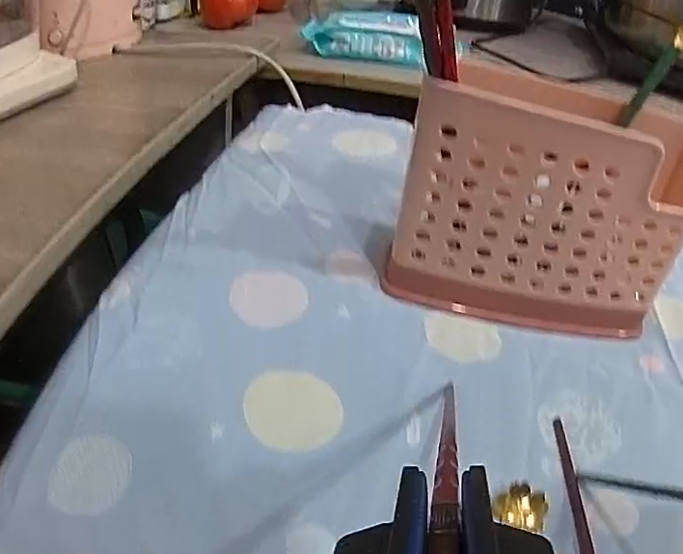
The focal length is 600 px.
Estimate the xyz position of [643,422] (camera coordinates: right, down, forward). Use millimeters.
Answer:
(177, 85, 311)

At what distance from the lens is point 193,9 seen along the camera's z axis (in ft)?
2.743

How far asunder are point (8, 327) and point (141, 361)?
8.3cm

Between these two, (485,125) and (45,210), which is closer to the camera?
(485,125)

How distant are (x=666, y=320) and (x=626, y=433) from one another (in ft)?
0.427

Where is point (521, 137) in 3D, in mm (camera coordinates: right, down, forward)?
(94, -76, 301)

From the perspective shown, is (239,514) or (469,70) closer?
(239,514)

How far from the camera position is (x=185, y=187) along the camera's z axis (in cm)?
51.8

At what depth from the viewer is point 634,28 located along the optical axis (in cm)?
78.5

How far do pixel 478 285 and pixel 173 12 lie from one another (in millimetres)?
716

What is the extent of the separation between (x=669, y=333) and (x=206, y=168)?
1.331 feet

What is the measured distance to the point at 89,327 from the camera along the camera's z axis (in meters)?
0.345

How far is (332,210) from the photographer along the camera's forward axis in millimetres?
450

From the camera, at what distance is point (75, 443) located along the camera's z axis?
0.277 m

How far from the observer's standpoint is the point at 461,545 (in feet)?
0.327

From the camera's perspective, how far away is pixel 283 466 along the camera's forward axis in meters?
0.278

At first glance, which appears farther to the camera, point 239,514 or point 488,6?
point 488,6
